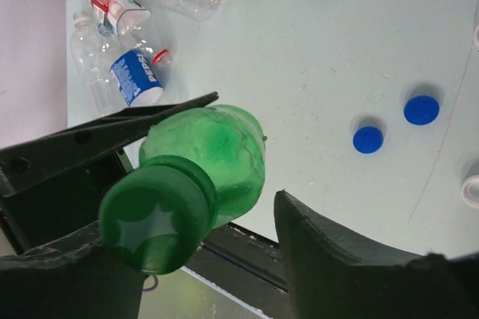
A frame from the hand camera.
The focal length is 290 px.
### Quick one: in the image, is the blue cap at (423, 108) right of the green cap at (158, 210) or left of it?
right

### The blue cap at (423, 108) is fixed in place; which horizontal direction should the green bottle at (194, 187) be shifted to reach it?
right

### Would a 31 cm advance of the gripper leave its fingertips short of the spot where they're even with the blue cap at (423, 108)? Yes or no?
no

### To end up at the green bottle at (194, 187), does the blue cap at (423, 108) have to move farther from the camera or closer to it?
closer

